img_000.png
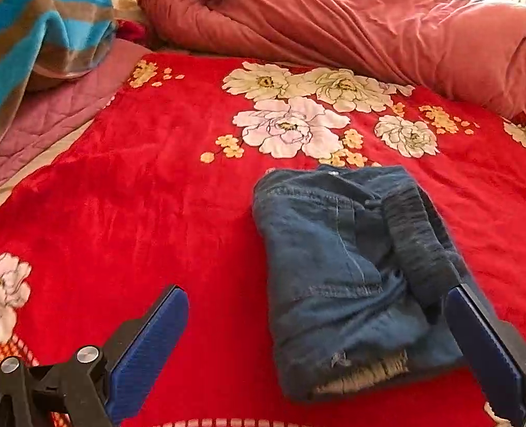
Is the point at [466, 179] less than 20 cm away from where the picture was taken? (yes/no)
no
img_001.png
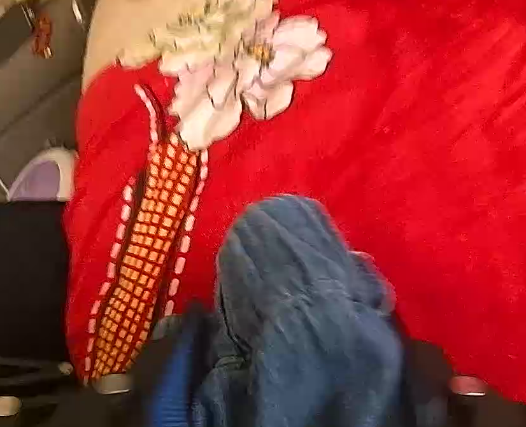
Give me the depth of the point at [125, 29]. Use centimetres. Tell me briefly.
About 29.2 cm from the camera.
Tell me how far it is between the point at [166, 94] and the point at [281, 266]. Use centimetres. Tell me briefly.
Estimated: 16.7 cm.
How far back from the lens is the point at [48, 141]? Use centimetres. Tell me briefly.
Estimated at 61.1 cm.
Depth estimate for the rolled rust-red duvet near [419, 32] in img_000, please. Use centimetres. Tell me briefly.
Maybe 51.8 cm.
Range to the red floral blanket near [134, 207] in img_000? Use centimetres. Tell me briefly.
It's about 30.7 cm away.
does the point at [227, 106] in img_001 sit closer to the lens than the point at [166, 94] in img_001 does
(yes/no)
yes
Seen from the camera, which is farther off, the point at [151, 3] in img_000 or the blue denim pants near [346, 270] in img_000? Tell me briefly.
The point at [151, 3] in img_000.
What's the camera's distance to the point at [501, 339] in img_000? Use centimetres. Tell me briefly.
Looks like 6.6 cm.
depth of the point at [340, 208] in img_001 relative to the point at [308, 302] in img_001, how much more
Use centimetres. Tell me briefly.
The gap is 6.3 cm.
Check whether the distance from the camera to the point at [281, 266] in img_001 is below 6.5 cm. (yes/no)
no
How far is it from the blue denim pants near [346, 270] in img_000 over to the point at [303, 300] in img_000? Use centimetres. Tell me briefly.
approx 3.8 cm
